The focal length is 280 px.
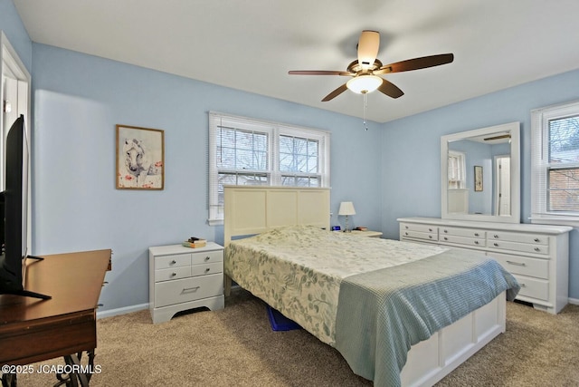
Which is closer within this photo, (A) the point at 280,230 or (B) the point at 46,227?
(B) the point at 46,227

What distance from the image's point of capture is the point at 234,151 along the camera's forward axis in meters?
3.59

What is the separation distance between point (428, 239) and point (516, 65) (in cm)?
227

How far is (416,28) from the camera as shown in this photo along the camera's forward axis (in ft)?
7.45

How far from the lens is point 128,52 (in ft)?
8.75

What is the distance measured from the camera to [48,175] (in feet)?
8.27

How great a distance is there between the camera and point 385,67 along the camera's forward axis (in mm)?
2244

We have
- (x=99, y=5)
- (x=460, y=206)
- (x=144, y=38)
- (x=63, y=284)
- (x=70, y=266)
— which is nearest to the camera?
(x=63, y=284)

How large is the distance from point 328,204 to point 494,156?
227 centimetres

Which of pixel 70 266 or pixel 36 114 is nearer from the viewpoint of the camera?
pixel 70 266

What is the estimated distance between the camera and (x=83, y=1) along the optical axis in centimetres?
200

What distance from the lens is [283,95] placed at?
3801 millimetres

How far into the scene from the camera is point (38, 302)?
3.01ft

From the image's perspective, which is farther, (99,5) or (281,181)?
(281,181)

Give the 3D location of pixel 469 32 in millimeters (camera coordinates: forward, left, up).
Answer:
(2330, -1521, 1357)

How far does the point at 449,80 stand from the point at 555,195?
1817mm

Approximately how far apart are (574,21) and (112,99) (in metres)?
4.12

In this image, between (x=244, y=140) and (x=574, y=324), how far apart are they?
3.93 m

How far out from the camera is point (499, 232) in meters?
3.20

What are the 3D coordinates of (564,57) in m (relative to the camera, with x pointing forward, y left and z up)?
(2.77, -2.76, 1.36)

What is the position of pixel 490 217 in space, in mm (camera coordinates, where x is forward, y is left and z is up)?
(3684, -2682, -325)

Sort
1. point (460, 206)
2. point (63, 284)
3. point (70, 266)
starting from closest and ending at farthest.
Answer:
point (63, 284) → point (70, 266) → point (460, 206)

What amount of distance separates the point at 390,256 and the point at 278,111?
2.53 meters
